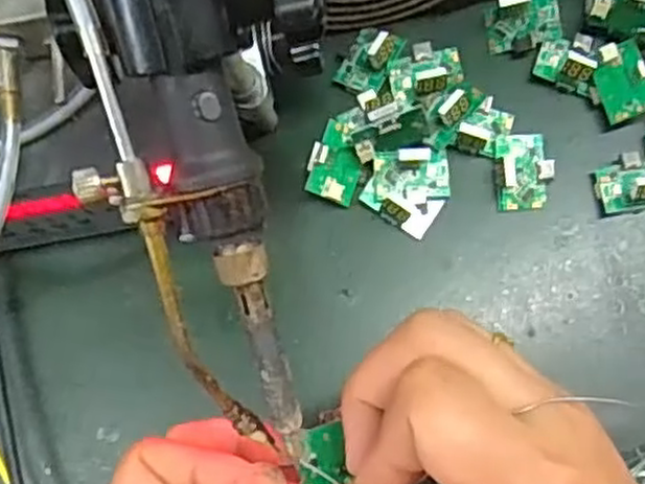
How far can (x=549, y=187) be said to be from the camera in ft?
1.046

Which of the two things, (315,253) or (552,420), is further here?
(315,253)

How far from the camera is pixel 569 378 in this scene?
0.300 meters

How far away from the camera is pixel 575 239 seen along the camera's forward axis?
0.315 metres

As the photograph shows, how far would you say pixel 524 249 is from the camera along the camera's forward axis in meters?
0.318

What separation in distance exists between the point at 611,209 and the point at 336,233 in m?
0.113

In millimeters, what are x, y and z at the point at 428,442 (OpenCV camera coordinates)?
(24, 47, 175)

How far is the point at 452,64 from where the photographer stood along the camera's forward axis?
32.5 cm

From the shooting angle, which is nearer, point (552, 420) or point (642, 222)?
point (552, 420)

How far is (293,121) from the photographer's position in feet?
1.086

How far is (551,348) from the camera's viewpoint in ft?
0.999

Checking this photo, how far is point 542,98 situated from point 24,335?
24.0 centimetres

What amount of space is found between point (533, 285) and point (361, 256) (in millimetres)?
73

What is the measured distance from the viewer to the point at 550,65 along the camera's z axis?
0.320m

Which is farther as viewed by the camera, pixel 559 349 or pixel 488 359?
pixel 559 349

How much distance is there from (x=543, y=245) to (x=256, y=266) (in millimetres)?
164

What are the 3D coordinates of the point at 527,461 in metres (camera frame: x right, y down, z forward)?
(0.047, 0.051, 0.171)

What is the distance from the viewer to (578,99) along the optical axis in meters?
0.322

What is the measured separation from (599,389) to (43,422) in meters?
0.227

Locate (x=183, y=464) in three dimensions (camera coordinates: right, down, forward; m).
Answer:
(-0.039, 0.063, 0.219)

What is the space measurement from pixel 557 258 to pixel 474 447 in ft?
0.523
